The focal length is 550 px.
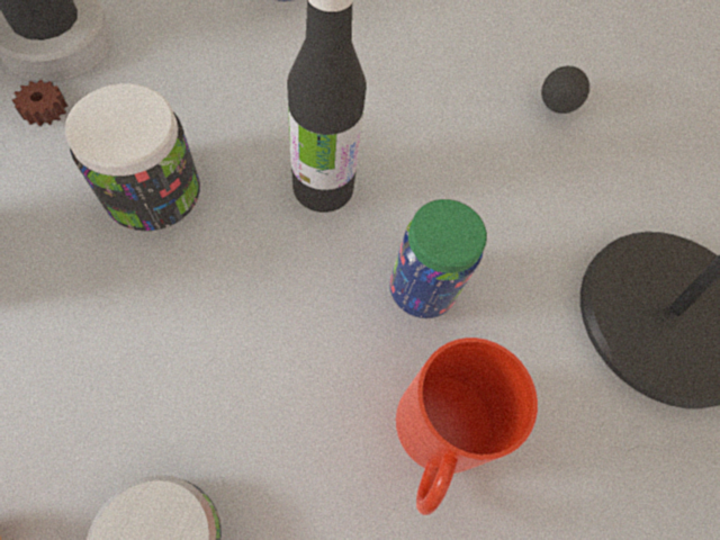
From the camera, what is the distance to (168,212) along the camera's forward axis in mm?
479

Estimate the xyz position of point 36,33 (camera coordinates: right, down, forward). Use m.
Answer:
(-0.314, -0.230, 0.532)

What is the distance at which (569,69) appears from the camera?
1.851 feet

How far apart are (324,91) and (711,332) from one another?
39.2 cm

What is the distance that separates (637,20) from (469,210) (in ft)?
1.494

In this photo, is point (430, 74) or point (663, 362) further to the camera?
point (430, 74)

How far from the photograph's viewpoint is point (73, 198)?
20.02 inches

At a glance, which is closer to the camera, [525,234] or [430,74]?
[525,234]

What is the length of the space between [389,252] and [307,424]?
172 mm

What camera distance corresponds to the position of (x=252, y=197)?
0.525 metres

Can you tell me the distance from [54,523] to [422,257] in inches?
12.90

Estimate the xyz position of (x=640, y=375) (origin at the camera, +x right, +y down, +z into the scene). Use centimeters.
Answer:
(23.6, 8.8, 46.1)

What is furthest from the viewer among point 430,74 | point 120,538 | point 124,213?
point 430,74

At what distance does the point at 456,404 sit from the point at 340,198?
210 millimetres

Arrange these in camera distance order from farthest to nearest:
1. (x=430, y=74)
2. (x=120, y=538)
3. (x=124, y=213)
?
(x=430, y=74) → (x=124, y=213) → (x=120, y=538)

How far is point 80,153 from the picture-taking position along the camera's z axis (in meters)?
0.412

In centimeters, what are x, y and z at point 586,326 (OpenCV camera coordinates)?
(20.1, 5.0, 48.7)

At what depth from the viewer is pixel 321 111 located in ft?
1.305

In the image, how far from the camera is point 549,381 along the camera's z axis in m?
0.471

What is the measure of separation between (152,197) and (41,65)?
0.219 metres

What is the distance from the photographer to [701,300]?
496 mm

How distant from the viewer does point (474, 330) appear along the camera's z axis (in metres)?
0.485
